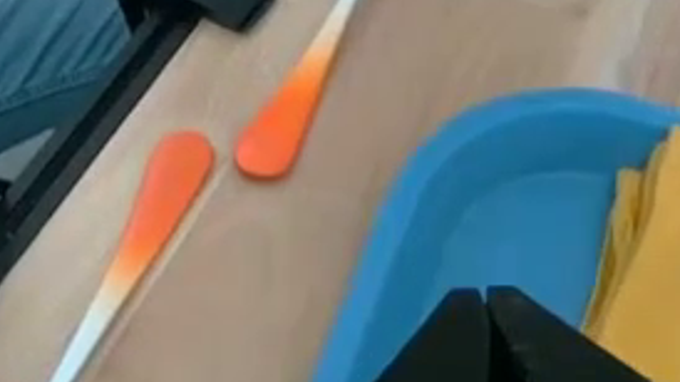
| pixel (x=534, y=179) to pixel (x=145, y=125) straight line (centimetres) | 14 |
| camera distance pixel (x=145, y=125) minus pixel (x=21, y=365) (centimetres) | 5 |
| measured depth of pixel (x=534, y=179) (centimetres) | 27 |
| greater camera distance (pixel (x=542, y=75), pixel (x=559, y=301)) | pixel (x=542, y=75) |
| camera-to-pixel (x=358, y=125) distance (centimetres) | 29 |
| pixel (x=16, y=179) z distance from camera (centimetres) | 28 |
